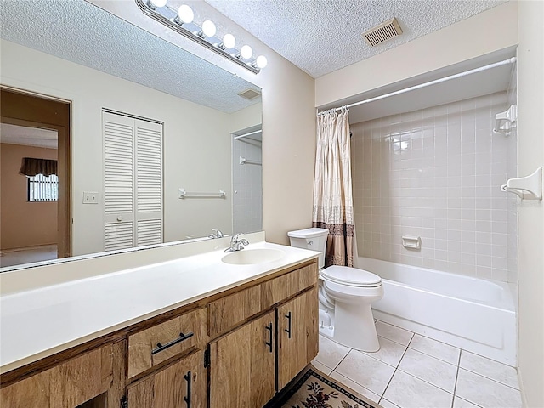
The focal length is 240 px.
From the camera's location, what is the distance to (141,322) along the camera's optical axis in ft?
2.41

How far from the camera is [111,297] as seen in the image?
0.84m

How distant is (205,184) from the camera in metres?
1.57

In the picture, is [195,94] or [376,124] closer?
[195,94]

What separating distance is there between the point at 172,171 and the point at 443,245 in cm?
260

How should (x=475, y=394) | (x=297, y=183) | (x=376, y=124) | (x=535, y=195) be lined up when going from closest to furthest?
1. (x=535, y=195)
2. (x=475, y=394)
3. (x=297, y=183)
4. (x=376, y=124)

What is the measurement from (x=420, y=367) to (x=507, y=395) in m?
0.41

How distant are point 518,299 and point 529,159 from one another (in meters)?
0.92

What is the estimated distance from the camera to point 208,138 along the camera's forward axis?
63.2 inches

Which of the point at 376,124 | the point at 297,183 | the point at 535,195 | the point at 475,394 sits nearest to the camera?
the point at 535,195

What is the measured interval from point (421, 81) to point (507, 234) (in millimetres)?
1515

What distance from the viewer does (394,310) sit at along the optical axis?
6.74 ft

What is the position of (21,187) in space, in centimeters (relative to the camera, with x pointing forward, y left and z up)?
(94, 97, 6)

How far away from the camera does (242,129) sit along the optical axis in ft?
5.90

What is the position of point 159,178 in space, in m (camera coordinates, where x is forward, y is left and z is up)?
(1.34, 0.62, 0.14)

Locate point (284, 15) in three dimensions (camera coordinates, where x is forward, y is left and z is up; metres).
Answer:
(1.59, -0.08, 1.23)

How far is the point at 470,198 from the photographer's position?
2.31 metres

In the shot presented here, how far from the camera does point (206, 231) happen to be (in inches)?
61.2

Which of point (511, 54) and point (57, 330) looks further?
point (511, 54)

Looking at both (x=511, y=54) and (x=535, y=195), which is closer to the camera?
(x=535, y=195)

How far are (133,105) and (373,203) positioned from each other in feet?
8.49

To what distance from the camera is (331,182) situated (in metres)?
2.31

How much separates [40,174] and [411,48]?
2392mm
